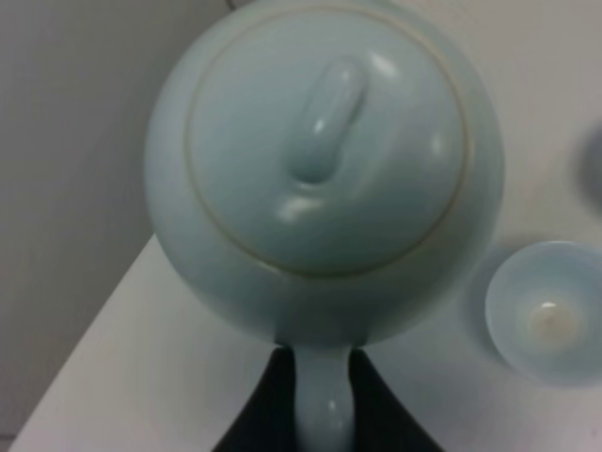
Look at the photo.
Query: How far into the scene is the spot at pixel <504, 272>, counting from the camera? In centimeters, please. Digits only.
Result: 24.5
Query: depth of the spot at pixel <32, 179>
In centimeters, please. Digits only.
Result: 37.7
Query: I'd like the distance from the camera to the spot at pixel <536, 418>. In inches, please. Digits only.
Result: 10.1
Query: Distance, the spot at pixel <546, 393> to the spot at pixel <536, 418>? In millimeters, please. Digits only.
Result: 12
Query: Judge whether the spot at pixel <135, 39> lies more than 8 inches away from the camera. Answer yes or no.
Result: yes
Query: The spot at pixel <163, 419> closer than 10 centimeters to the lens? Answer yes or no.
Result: no
